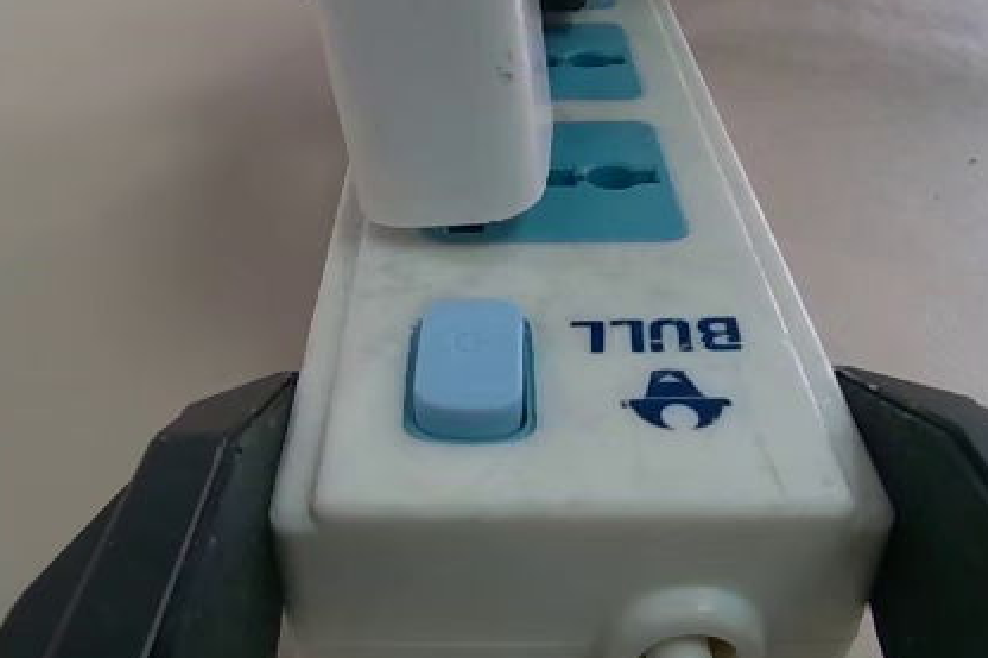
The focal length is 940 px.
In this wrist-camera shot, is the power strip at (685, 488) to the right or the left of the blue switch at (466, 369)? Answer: right
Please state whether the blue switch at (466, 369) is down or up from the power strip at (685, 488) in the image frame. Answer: up
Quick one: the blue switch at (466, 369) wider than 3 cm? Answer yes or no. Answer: no
